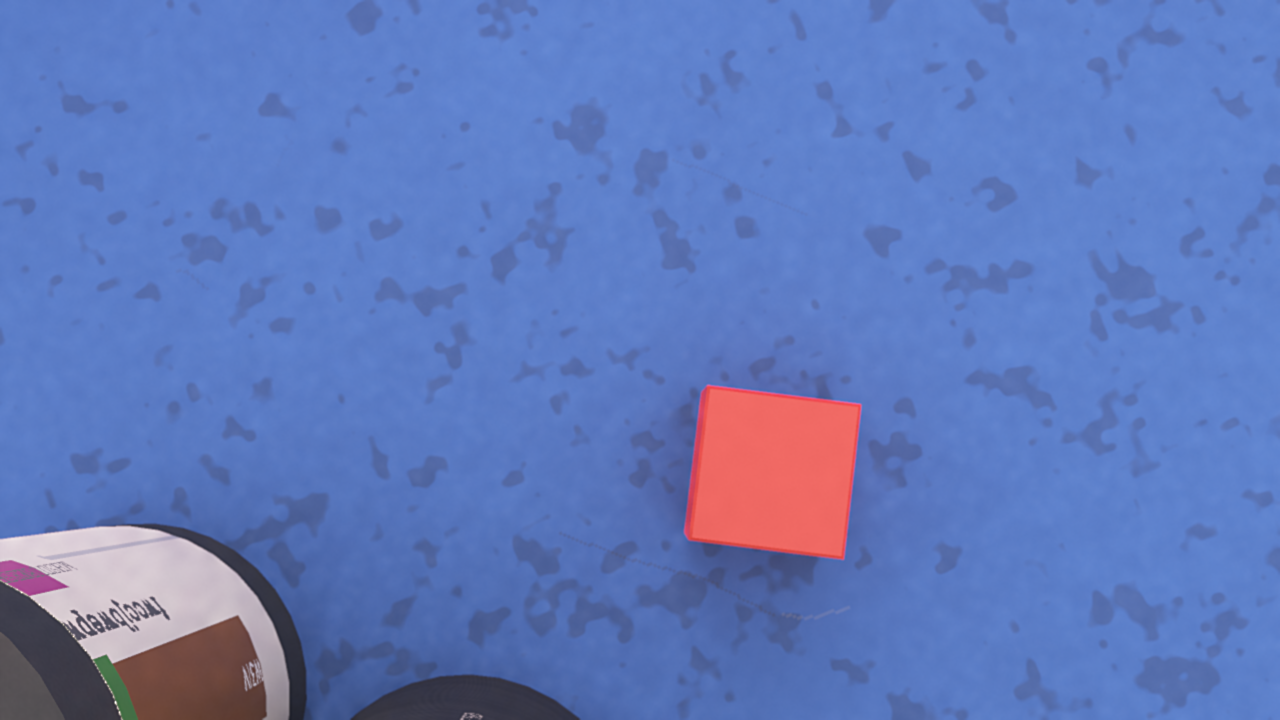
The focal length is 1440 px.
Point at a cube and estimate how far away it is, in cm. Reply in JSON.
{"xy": [772, 472], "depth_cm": 26.7}
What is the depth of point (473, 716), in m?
0.244
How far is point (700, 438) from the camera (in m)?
0.270
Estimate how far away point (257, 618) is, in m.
0.272
